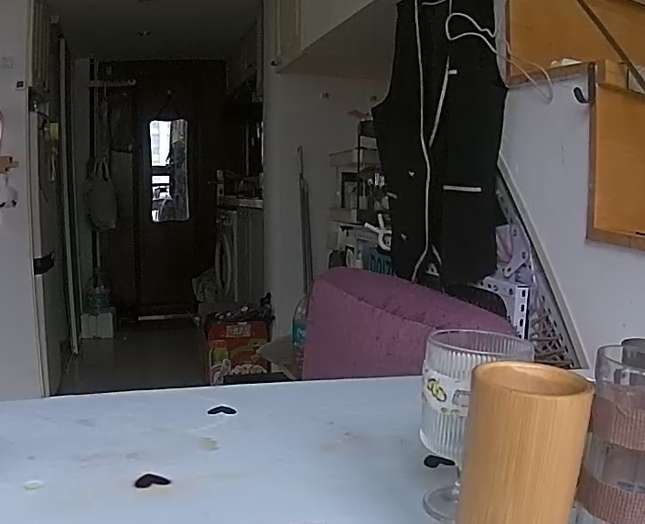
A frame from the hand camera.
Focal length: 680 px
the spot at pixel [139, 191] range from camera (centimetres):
457
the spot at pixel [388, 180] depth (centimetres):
149
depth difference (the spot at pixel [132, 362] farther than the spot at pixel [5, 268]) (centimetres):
90
